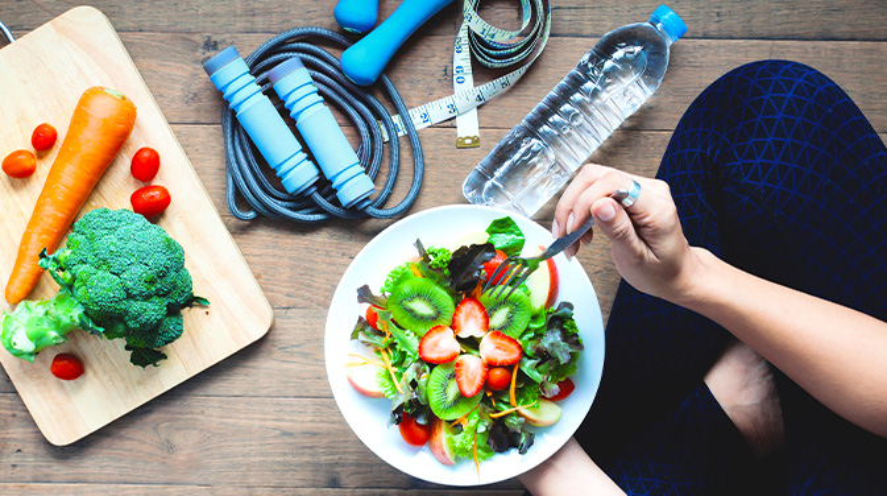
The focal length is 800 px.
**In the real world, how wide is the white bowl in inches? Use a full sentence.**
The white bowl measures 8.6 inches across.

**In the real world, how wide is the kiwi slice located at <421, 305> in inches? Use a full sentence.**
The kiwi slice located at <421, 305> measures 1.9 inches across.

**In the real world, how wide is the jump rope located at <355, 112> in inches? Use a full sentence.**
The jump rope located at <355, 112> measures 6.4 inches across.

**Find the distance between the kiwi slice located at <421, 305> and the camera. In inches, please. Use a full sentence.**
The kiwi slice located at <421, 305> is at a depth of 23.4 inches.

**Quick one: depth of the jump rope located at <355, 112> in inches? Use a full sentence.**
Looking through the camera, the jump rope located at <355, 112> is about 27.3 inches away.

**Now find how far the jump rope located at <355, 112> is from the white bowl located at <380, 408>. In inches, please. Use a full sentence.**
The white bowl located at <380, 408> and the jump rope located at <355, 112> are 9.9 inches apart.

